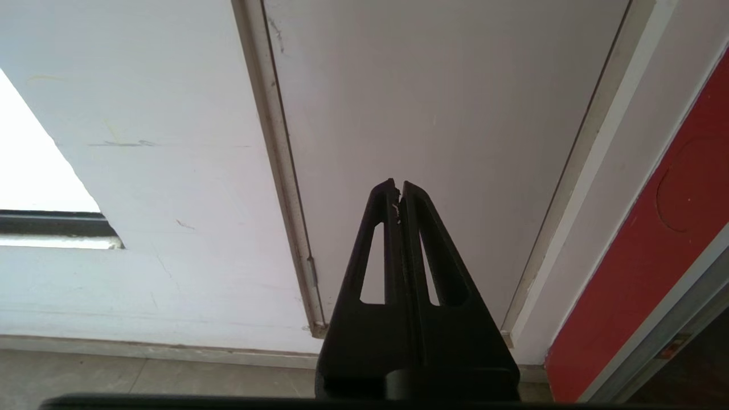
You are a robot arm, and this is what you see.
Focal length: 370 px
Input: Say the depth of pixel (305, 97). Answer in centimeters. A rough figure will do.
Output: 61 centimeters.
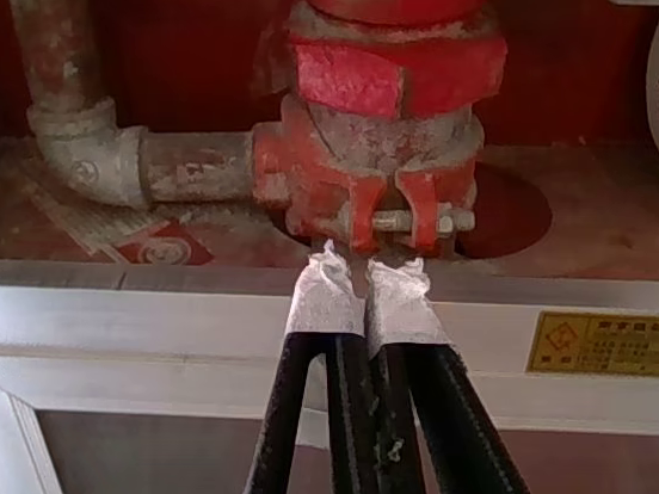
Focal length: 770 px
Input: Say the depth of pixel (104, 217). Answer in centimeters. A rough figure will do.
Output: 40 centimeters.
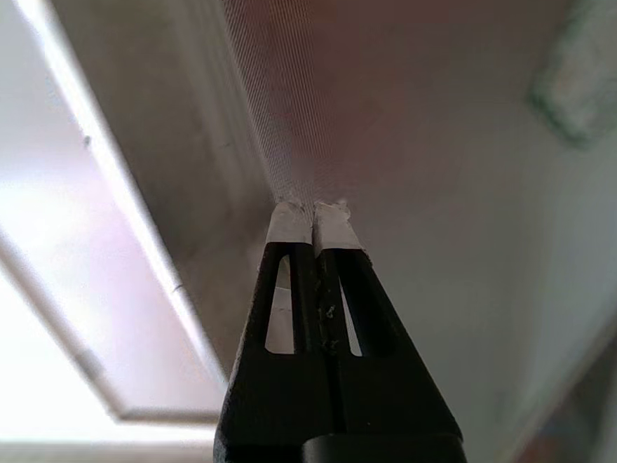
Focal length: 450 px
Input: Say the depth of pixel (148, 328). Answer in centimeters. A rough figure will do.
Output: 116 centimeters.
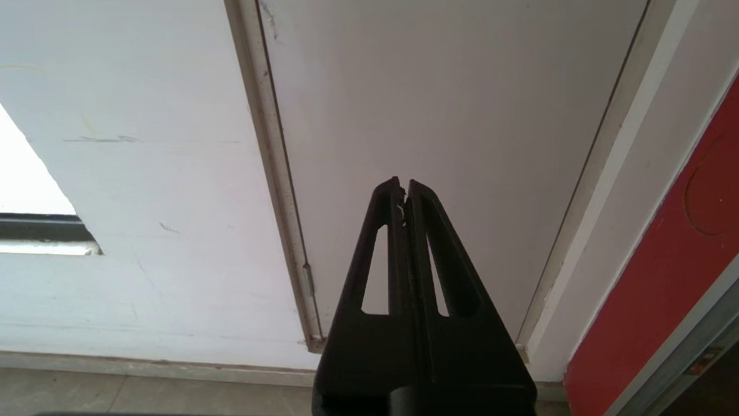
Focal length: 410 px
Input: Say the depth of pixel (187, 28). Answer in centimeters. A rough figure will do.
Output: 54 centimeters.
